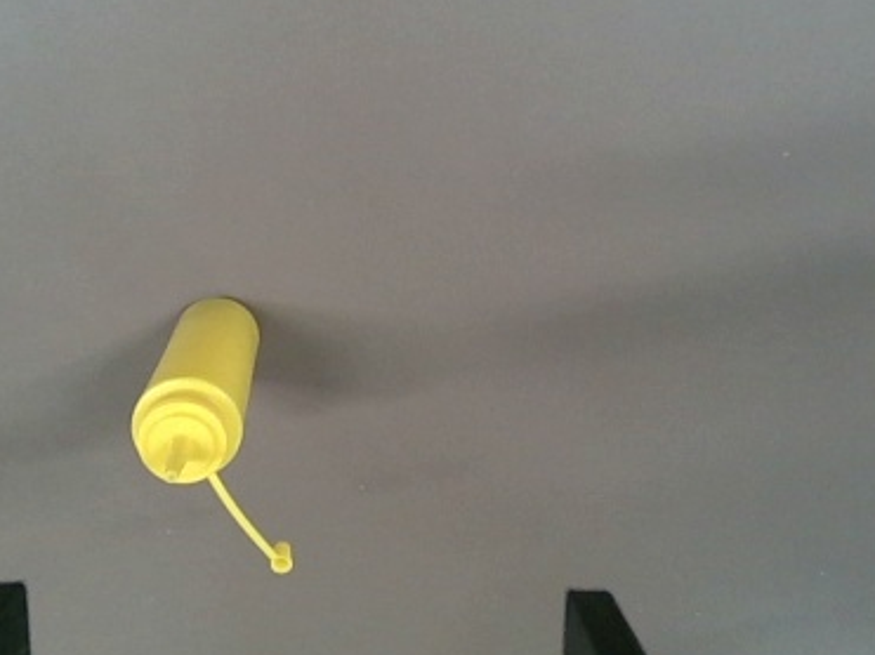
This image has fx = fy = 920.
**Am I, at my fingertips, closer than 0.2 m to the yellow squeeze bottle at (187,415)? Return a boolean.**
False

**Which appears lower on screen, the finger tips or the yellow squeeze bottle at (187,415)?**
The finger tips

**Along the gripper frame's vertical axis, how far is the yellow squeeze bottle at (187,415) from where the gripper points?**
Down: 0.028 m

